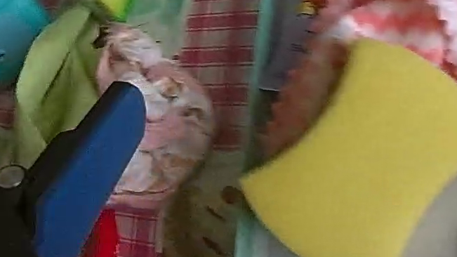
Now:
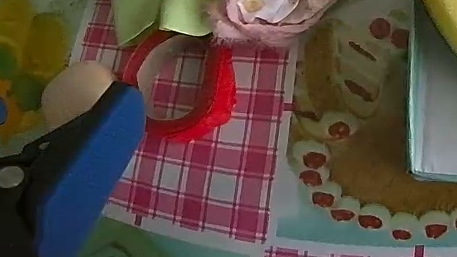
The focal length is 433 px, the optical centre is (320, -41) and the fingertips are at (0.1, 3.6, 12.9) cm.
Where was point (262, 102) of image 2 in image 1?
[140, 250]
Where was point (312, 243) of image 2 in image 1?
out of view
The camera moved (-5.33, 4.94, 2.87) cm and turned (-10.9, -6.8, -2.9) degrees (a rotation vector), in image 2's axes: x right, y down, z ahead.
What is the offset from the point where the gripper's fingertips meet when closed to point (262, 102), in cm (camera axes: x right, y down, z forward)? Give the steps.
In image 1: (140, 250)
Lens distortion: too large to triangulate
Depth by eye ≈ 18.3 cm
Right of the camera ≈ -2.6 cm
Down from the camera ≈ 6.3 cm
From the fingertips = (right, down, depth) − fingertips = (-2.6, 6.3, 18.3) − (0.1, 3.6, 12.9) = (-2.7, 2.7, 5.4) cm
Is that point where the fingertips would close? no
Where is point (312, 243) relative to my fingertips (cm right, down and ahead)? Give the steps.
In image 1: out of view, so can't triangulate
Depth by eye ≈ 14.5 cm
Right of the camera ≈ -0.3 cm
Down from the camera ≈ 11.2 cm
From the fingertips = (right, down, depth) − fingertips = (-0.3, 11.2, 14.5) − (0.1, 3.6, 12.9) = (-0.4, 7.6, 1.6) cm
Is that point where the fingertips would close? no
